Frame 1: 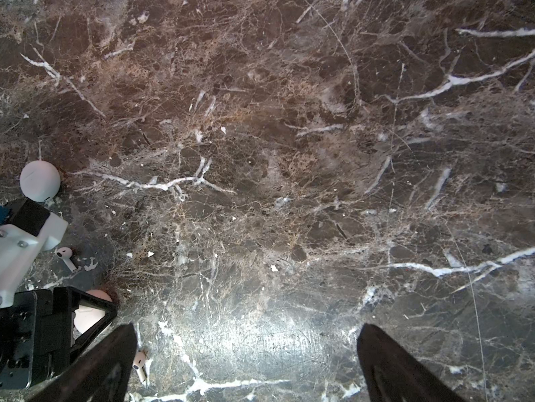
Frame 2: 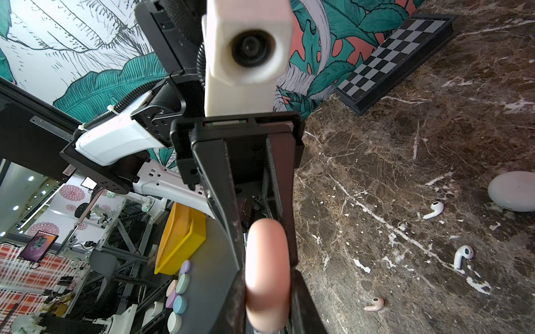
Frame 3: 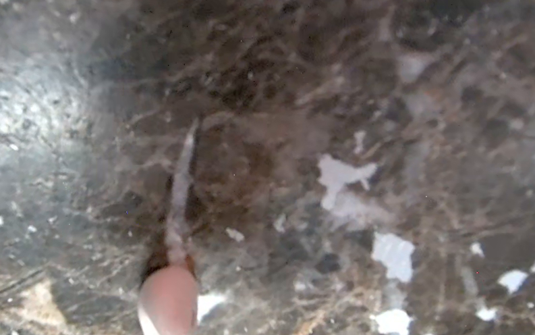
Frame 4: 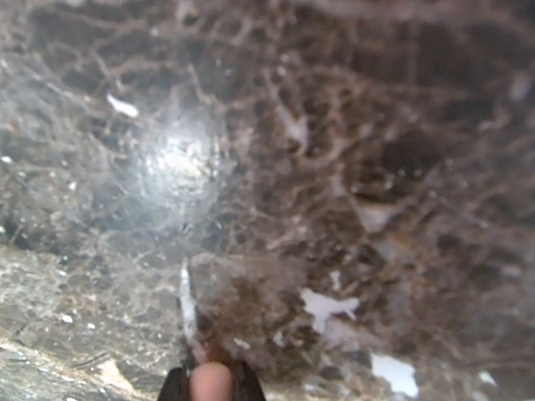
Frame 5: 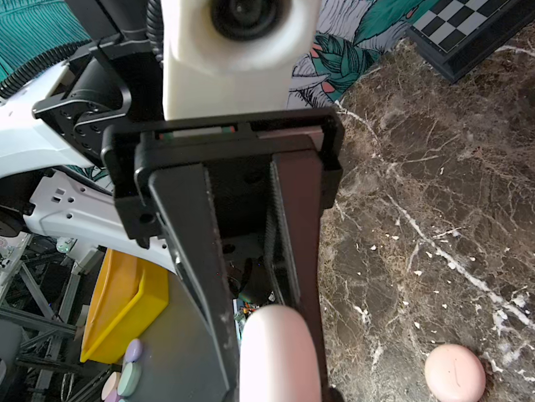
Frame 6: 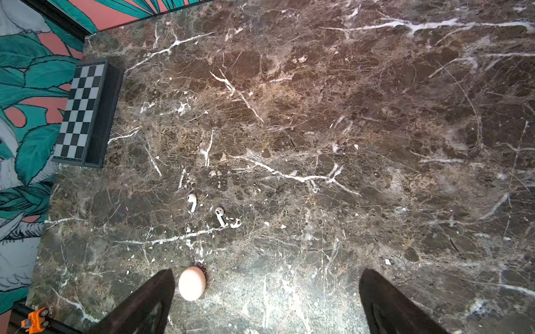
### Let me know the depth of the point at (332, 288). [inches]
10.6 inches

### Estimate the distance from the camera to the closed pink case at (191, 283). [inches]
12.5 inches

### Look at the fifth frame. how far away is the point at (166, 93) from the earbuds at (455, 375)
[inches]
12.3 inches

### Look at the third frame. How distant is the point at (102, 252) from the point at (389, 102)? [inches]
2.7 inches

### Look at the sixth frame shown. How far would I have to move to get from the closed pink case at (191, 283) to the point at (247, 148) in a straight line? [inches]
9.4 inches

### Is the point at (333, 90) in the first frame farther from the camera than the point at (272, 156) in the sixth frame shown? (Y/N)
N

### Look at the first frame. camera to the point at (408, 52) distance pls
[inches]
9.7 inches

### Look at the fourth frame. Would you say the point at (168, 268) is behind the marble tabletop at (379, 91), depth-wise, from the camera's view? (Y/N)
Y

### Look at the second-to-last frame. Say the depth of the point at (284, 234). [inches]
4.8 inches

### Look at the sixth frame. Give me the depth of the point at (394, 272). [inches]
9.9 inches

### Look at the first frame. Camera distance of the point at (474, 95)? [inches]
9.4 inches

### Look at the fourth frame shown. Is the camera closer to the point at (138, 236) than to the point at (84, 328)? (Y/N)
Y

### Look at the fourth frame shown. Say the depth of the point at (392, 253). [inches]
2.7 inches

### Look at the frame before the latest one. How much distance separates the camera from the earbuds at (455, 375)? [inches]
11.0 inches

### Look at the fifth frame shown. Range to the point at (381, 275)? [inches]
15.7 inches

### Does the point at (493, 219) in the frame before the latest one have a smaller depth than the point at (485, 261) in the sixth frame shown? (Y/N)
N

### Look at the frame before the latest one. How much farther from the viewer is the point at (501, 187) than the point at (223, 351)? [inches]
9.7 inches

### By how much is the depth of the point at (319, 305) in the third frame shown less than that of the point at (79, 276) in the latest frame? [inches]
12.0 inches

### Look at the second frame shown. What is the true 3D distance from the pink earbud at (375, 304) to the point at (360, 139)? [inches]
12.7 inches

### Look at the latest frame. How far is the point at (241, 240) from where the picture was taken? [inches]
12.7 inches

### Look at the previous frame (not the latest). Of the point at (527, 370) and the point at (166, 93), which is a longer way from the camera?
The point at (527, 370)

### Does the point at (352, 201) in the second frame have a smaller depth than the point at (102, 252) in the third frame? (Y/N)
N

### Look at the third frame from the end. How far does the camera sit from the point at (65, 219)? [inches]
3.0 inches

